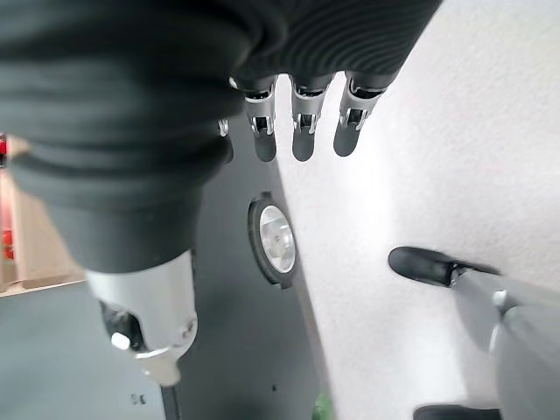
need distance the point at (554, 269) to the point at (501, 53)
(1) 86.3 cm (2) 39.6 cm (3) 18.2 cm

(2) 39.6 cm

Measure how far the point at (533, 255) and the point at (105, 158) are from each other.
(1) 44.2 cm (2) 64.9 cm (3) 30.2 cm (4) 20.6 cm

(2) 64.9 cm

please estimate depth for the point at (554, 269)
(1) 29.1 cm (2) 18.5 cm (3) 46.0 cm

(3) 46.0 cm

How far away from the viewer does the point at (531, 277) sit?
(1) 23.0 cm (2) 16.1 cm (3) 47.2 cm (4) 33.0 cm

(3) 47.2 cm

